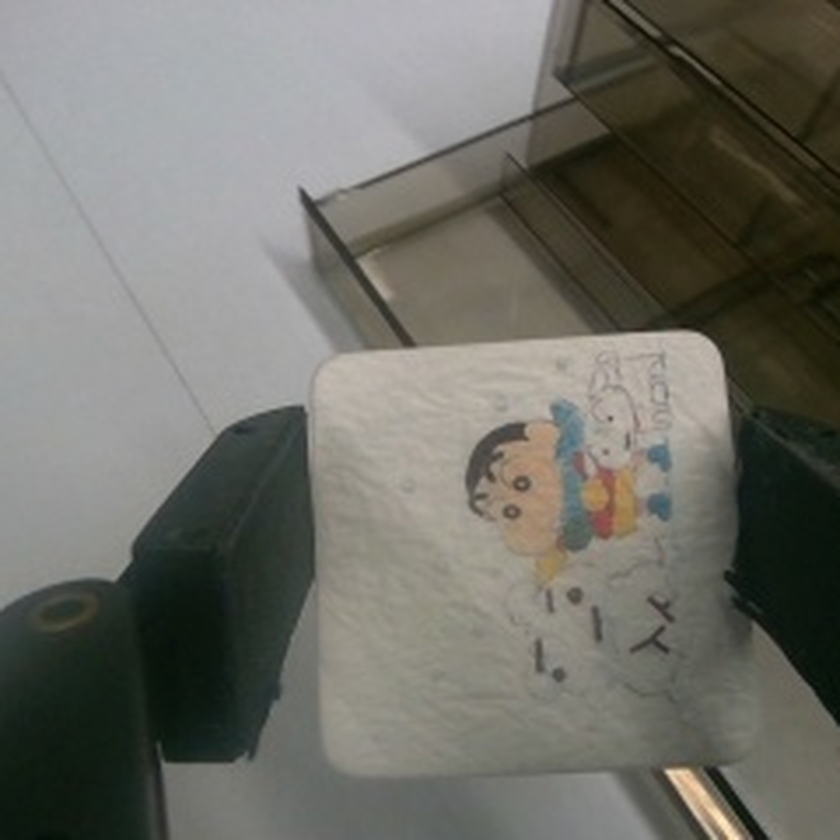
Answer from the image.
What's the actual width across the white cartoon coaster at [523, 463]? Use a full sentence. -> A grasp on the white cartoon coaster at [523, 463] requires a jaw opening of about 4.7 centimeters.
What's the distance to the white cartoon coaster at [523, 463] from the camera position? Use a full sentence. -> By my estimate, the white cartoon coaster at [523, 463] is 8.7 centimeters from the camera.
